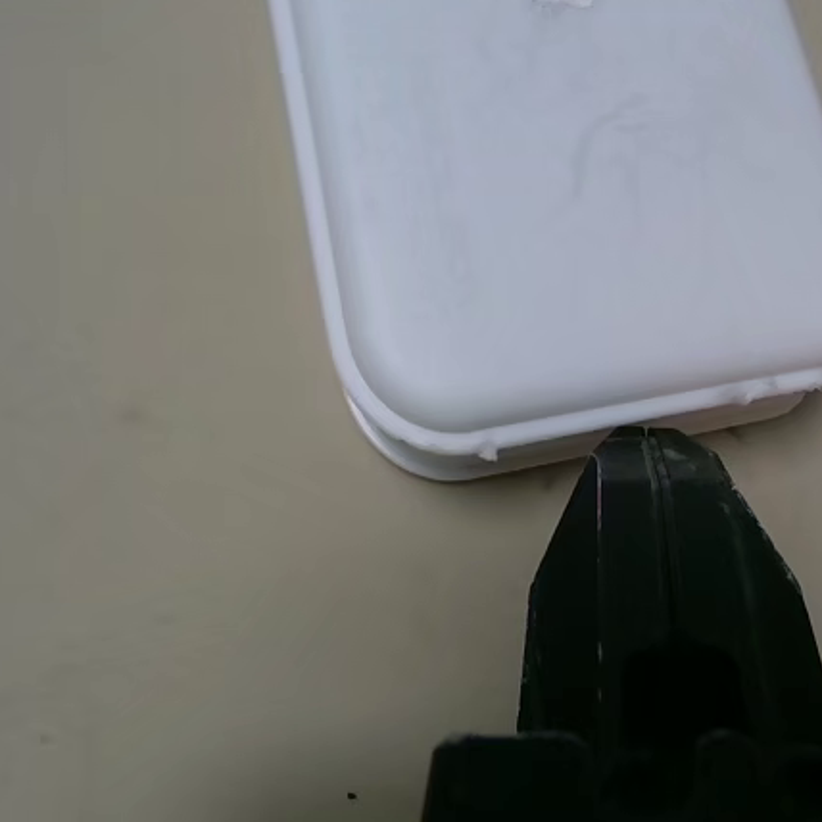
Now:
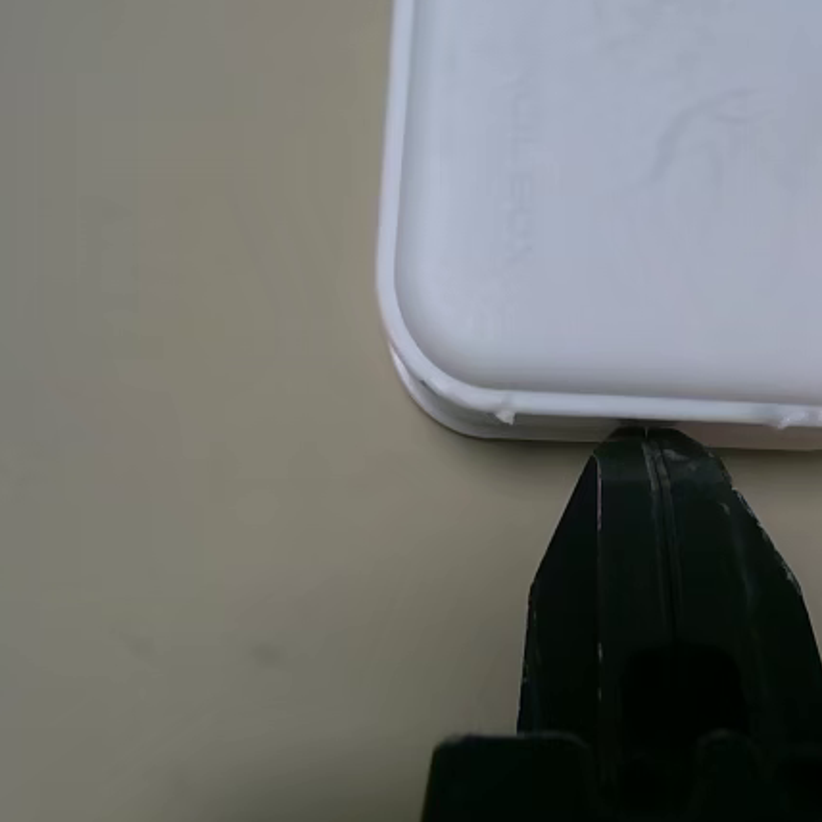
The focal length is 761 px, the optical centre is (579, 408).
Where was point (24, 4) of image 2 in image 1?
out of view
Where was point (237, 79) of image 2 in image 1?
out of view
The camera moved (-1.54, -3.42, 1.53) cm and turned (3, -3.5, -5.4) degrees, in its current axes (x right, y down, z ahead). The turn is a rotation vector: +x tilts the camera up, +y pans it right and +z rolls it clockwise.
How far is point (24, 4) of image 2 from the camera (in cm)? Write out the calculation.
In image 1: out of view, so can't triangulate
Depth by eye ≈ 12.1 cm
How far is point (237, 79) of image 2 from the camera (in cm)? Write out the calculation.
In image 1: out of view, so can't triangulate
Depth by eye ≈ 12.5 cm
